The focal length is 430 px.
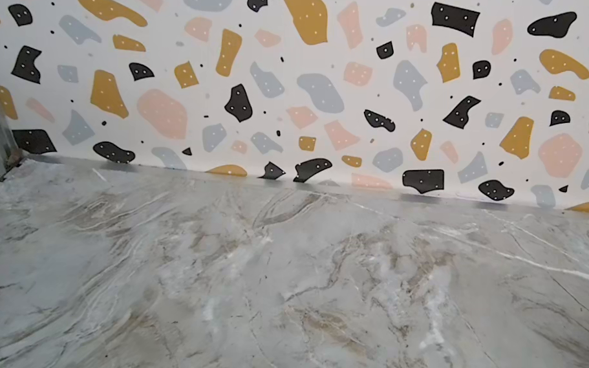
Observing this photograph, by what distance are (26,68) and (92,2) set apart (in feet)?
0.381

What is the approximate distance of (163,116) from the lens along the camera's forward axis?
1.838ft

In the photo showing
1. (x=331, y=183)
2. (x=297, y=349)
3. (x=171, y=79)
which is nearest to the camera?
(x=297, y=349)

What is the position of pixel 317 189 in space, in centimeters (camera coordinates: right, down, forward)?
(3.3, 0.8, 55.3)

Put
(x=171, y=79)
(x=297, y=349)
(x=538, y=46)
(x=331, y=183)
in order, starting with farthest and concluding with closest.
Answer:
(x=331, y=183) → (x=171, y=79) → (x=538, y=46) → (x=297, y=349)

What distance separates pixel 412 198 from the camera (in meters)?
0.547

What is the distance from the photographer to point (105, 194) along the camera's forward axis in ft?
1.718

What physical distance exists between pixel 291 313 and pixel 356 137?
0.237m

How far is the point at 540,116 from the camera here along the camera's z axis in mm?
498

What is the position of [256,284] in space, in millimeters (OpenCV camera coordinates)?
(-33, 90, 420)

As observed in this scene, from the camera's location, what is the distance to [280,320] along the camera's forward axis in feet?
1.269

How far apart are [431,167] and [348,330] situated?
261 millimetres

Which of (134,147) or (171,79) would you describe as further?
(134,147)

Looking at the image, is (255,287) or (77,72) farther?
(77,72)

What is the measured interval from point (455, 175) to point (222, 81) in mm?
312

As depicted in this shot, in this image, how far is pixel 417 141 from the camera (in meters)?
0.536

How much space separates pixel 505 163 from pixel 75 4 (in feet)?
1.708

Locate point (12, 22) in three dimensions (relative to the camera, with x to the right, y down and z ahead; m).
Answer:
(-0.291, -0.158, 0.521)

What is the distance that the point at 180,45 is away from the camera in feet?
1.680

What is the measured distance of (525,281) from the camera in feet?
1.389

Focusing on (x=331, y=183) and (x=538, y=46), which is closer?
(x=538, y=46)

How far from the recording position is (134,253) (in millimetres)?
452

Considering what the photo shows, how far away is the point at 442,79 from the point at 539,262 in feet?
0.734
